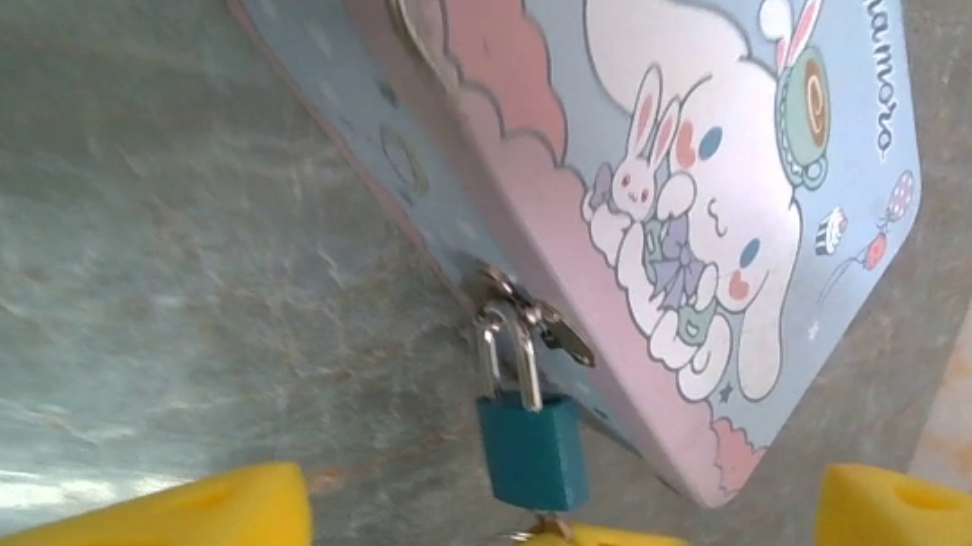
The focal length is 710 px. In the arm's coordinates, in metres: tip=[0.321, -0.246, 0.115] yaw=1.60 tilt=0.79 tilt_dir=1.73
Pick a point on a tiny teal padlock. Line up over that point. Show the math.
Tiny teal padlock: at (530, 428)
Going straight down, the gripper lands at: (248, 279)
Gap right in the image ≈ 0.032 m
Gap up in the image ≈ -0.027 m
Image right, in the arm's axes = (cos(yaw), sin(yaw)) = (cos(1.60), sin(1.60)) = (-0.029, 1.000)
Image up, in the arm's axes = (-sin(yaw), cos(yaw)) = (-1.000, -0.029)
Move = gap right × image right + gap up × image up = 0.032 × (-0.029, 1.000) + (-0.027) × (-1.000, -0.029) = (0.026, 0.033) m
Target = tip + move = (0.321, -0.246) + (0.026, 0.033) = (0.347, -0.213) m
Distance to move = √(0.026² + 0.033²) = 0.042 m
Already lined up (within 0.02 m)? 0.042 ≥ 0.02, so no
